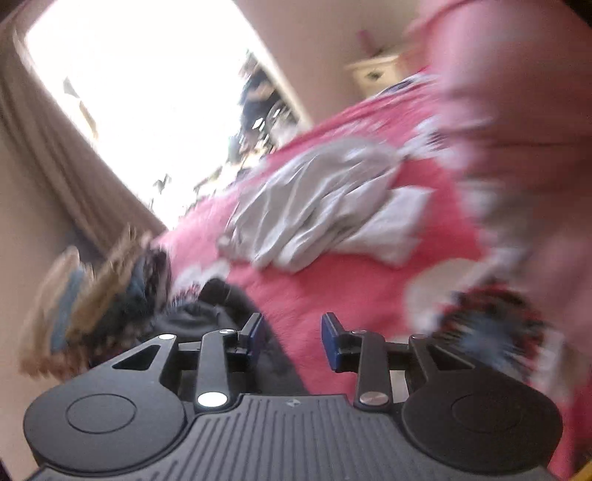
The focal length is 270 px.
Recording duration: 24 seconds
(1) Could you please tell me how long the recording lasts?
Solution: 24 seconds
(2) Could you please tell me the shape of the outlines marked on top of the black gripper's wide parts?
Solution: Oval
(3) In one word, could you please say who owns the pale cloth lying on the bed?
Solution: Unknown
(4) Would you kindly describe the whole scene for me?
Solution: The tilted view shows a bed with a pink patterned cover, with a pale crumpled cloth and a dark cloth lying on it. A bright opening with a curtain beside it is at the upper left, and a small cream piece of furniture stands in the background. A black two-fingered gripper fills the bottom of the photo.
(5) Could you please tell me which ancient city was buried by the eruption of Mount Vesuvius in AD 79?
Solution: Pompeii was buried by the eruption of Mount Vesuvius in AD 79.
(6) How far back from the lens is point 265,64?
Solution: Somewhere near 1.515 metres.
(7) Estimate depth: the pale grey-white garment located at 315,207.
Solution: About 0.397 metres.
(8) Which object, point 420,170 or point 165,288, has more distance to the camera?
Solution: Farther: point 165,288
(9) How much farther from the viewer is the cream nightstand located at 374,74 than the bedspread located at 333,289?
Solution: Something like 0.837 metres.
